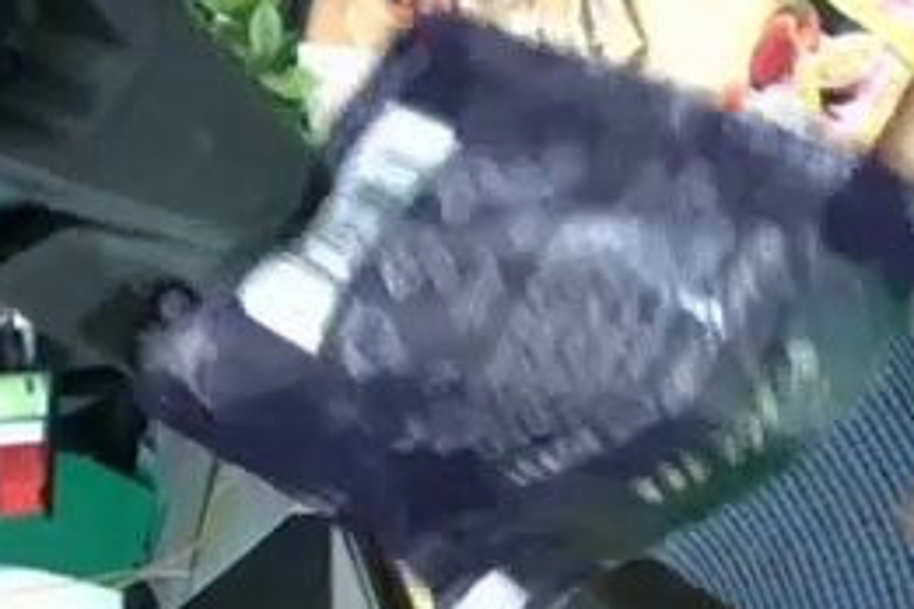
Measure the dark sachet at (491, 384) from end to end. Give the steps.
True size ≈ 5.7 cm
Edges: (381, 541), (695, 98)
Apparent size = √((695 − 381)² + (541 − 98)²) = 543 px
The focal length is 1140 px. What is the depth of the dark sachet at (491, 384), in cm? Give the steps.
Depth = focal length × true size / apparent size = 1140 × 5.7 / 543 = 12.0 cm
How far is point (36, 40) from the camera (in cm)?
16.7
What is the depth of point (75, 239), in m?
0.183
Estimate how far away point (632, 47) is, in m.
0.399
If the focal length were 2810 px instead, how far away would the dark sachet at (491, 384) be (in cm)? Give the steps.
Depth = focal length × true size / apparent size = 2810 × 5.7 / 543 = 29.5 cm
